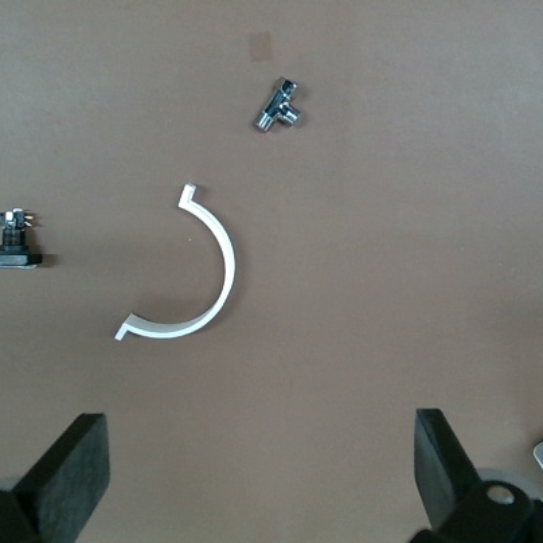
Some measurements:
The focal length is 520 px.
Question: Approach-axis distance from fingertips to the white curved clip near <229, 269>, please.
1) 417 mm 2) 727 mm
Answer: 1

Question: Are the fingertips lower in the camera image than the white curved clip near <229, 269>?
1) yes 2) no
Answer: 1

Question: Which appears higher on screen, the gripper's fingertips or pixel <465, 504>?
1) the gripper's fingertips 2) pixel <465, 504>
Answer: 1

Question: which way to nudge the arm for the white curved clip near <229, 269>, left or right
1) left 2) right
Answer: 1

